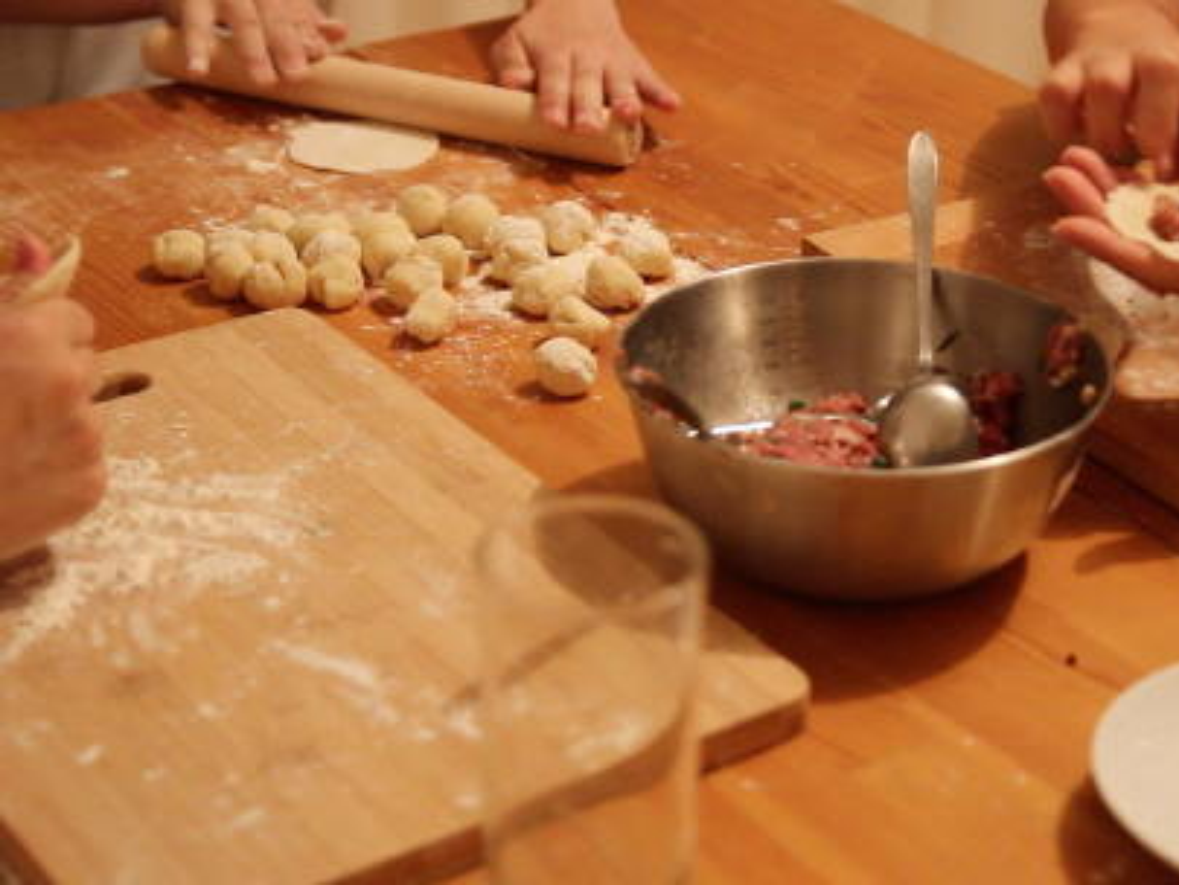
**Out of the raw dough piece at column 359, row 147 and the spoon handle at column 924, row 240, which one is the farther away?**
the raw dough piece

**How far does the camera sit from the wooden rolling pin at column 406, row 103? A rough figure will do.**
143 cm

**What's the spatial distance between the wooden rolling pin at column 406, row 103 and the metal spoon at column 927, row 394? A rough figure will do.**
54 cm

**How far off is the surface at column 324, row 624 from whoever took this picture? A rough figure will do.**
97 cm

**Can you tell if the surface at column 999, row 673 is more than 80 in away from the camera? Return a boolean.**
false

